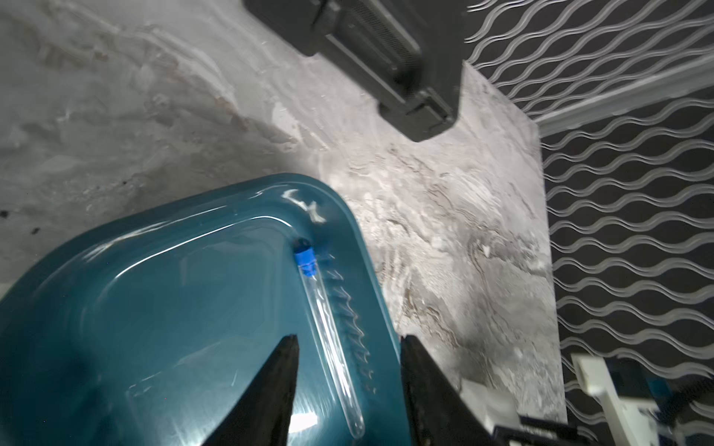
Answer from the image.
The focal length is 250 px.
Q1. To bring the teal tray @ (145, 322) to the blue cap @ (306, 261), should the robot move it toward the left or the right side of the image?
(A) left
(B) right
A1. B

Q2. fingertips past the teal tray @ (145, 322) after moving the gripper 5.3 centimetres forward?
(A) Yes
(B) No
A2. A

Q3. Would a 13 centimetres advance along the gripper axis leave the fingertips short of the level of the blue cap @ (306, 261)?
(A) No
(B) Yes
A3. A

